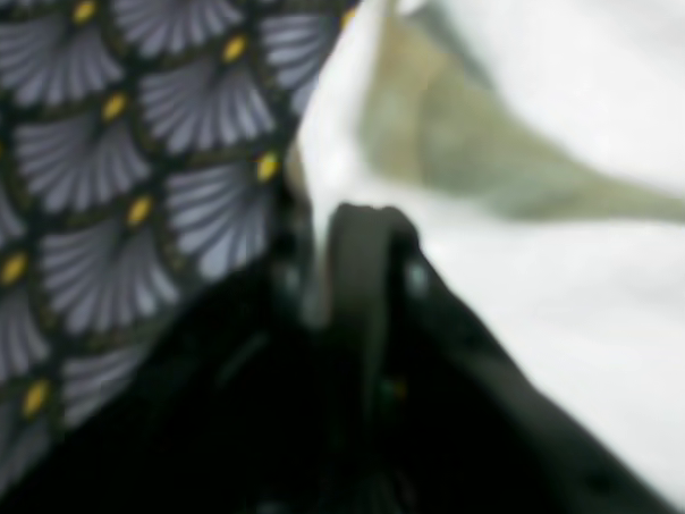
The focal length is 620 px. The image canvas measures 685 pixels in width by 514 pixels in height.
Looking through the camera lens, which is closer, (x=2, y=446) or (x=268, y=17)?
(x=2, y=446)

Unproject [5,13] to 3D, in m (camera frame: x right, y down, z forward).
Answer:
(-0.075, -0.054, 0.137)

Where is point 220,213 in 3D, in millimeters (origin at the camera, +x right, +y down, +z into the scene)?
(-24, -8, 123)

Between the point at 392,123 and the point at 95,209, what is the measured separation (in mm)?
62

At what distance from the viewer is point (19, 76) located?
133 millimetres

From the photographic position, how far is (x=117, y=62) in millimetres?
134

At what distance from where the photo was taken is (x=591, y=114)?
125 mm

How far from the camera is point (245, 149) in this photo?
12.7 centimetres

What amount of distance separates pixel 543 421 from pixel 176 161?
0.291ft

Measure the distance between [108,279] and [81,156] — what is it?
2.8cm

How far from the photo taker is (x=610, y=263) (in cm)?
11.8

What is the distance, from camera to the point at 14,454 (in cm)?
11.0

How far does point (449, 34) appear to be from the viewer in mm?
129

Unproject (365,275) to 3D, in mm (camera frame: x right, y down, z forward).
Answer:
(4, 3, 100)

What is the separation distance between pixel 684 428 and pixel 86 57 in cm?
14.0

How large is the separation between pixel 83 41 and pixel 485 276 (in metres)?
0.099

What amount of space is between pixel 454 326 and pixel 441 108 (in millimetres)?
55

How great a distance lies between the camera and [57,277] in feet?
0.393

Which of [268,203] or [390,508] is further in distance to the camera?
[268,203]

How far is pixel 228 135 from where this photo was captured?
128 millimetres
